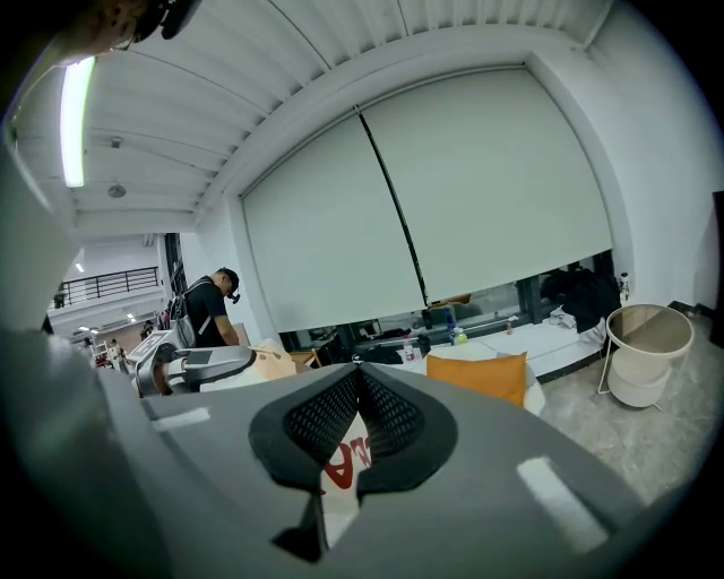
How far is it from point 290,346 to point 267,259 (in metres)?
1.084

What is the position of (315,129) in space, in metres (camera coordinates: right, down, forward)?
(-0.425, -1.419, 1.204)

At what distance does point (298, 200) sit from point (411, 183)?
1.004 meters

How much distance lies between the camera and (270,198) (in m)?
1.563

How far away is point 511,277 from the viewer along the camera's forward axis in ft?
3.011

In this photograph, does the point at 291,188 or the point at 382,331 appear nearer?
the point at 291,188

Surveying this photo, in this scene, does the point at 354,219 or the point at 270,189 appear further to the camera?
the point at 270,189

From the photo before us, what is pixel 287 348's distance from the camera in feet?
6.390

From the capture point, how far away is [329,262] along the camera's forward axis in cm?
141.1

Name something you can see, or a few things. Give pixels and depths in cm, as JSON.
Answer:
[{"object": "orange cushion", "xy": [482, 373], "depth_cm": 63.8}]

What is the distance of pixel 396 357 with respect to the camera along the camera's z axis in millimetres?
1242

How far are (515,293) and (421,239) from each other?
1.546 m

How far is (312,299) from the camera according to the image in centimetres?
155.0

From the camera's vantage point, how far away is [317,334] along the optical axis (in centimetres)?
250.7

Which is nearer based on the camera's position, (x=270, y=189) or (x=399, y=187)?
(x=399, y=187)

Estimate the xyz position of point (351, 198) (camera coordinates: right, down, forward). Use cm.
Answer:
(-8.3, -67.7, 124.2)

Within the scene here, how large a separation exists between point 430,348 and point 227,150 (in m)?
2.690

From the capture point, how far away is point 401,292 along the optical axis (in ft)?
4.017
